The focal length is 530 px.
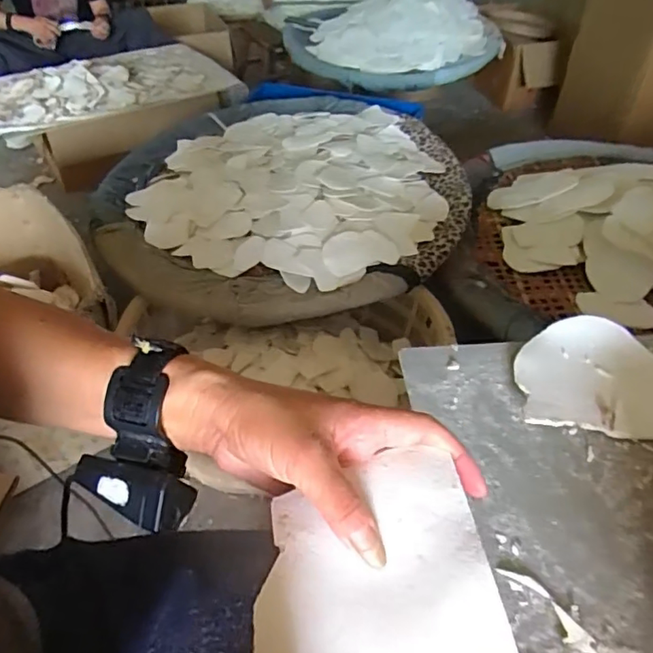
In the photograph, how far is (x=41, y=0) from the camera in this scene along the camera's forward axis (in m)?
2.169

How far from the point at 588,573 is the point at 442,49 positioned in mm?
2067

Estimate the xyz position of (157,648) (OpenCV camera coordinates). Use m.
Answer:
(-0.119, 0.219, 0.387)

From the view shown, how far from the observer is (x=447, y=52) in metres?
2.007

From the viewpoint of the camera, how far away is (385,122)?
1.440 m

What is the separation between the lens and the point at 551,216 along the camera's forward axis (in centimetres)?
112.6

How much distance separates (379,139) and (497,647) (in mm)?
1315

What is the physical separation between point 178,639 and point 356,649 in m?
0.199

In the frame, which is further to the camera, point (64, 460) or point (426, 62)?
point (426, 62)

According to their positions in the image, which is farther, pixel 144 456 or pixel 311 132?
pixel 311 132

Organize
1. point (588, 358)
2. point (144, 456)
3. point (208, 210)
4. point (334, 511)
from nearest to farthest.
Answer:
point (334, 511) → point (144, 456) → point (588, 358) → point (208, 210)

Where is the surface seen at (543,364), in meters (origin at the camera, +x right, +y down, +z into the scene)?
(0.202, 0.032, 0.532)

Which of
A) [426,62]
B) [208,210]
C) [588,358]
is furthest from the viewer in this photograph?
[426,62]

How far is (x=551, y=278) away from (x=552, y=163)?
0.501m

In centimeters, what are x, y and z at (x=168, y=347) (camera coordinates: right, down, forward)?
(-9.4, 1.1, 31.1)

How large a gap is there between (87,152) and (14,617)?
6.033 ft

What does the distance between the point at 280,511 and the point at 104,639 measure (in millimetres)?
193

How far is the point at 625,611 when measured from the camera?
401mm

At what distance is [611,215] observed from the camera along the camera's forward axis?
104.4 cm

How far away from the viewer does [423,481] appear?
0.301m

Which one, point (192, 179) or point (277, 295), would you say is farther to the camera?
point (192, 179)

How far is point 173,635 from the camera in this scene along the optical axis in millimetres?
396

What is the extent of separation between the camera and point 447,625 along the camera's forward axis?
26.1 centimetres
